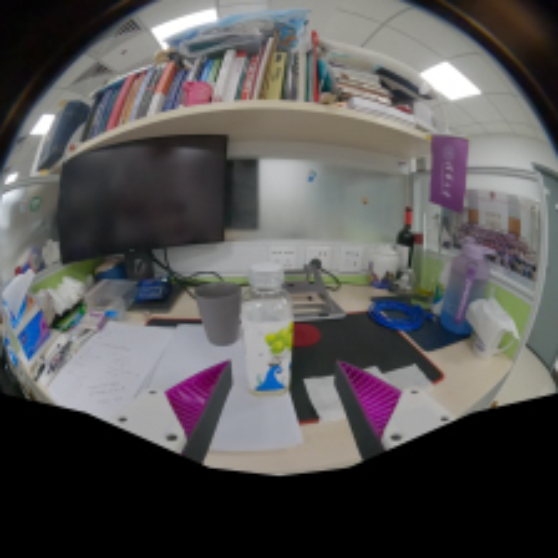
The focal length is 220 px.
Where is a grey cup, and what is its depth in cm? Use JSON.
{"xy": [220, 312], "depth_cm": 34.8}
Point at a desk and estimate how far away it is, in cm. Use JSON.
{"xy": [247, 457], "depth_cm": 17.8}
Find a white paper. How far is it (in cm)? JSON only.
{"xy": [257, 419], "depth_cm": 23.0}
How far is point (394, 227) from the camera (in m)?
0.70
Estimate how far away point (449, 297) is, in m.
0.40
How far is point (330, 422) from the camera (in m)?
0.23
